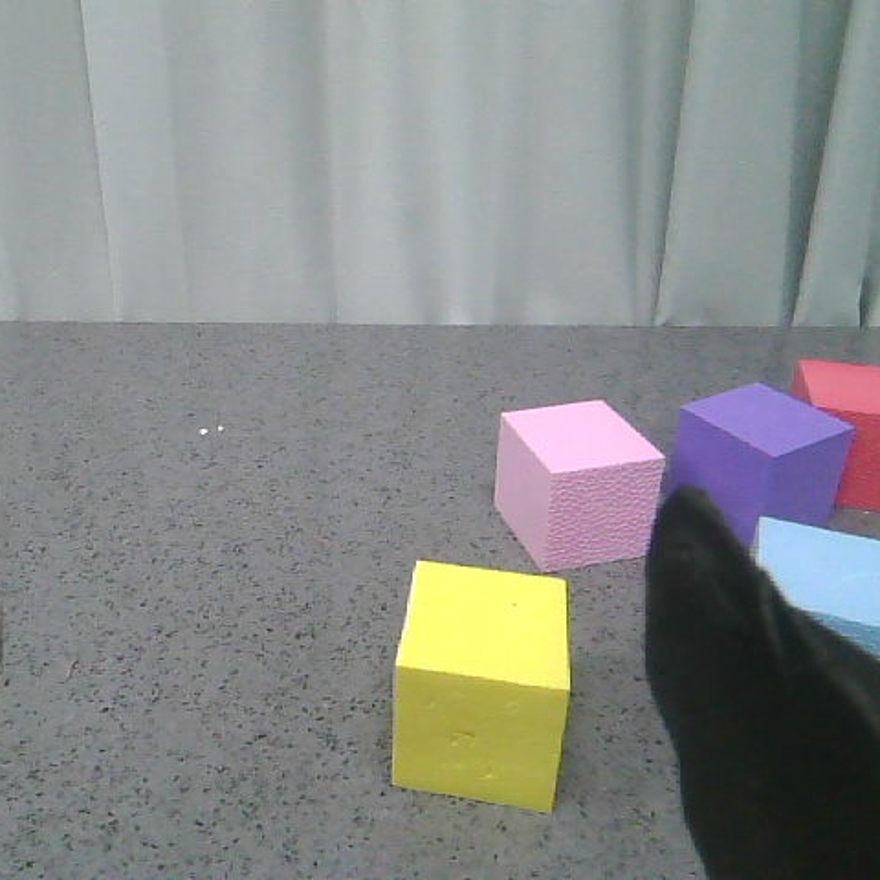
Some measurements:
Q: Any idea how wide the yellow cube @ (484, 681) is?
A: ~59 millimetres
Q: What distance is the yellow cube @ (484, 681) from the camera at?
A: ~312 millimetres
Q: How long is the yellow cube @ (484, 681) at its longest point?
A: ~84 millimetres
